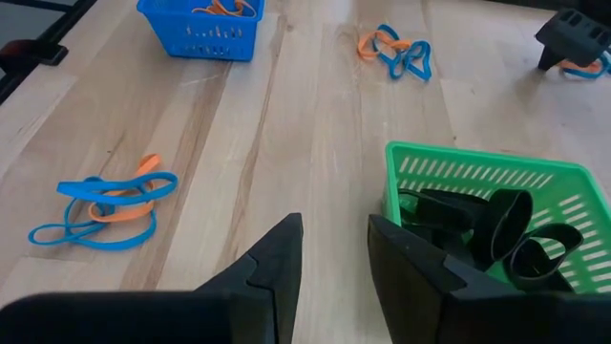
Could you tell me the side and height adjustment to line the gripper up with the blue basket at (200, 34)? -> Left by 11.5 centimetres and up by 7.7 centimetres.
Determine whether the green basket at (425, 166) is positioned to the right of the gripper in the frame. (Y/N) -> Y.
how far forward along the tool axis is the blue basket at (200, 34) relative to the finger tips -> 23.2 centimetres.
If I'm looking through this camera, how far away is the green basket at (425, 166)? -> 23.0 centimetres.
